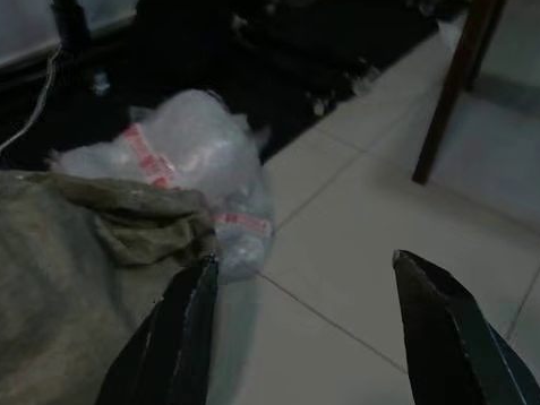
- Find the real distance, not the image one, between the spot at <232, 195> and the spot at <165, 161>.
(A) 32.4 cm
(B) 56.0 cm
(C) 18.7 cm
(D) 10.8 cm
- C
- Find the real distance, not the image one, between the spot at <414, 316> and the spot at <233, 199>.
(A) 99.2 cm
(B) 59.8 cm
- A
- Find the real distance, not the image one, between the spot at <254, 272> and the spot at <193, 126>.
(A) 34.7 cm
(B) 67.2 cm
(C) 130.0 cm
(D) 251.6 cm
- A
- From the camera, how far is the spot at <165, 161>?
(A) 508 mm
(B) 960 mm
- B
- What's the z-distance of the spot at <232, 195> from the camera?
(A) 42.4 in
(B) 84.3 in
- A
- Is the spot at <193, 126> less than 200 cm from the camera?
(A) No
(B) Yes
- B
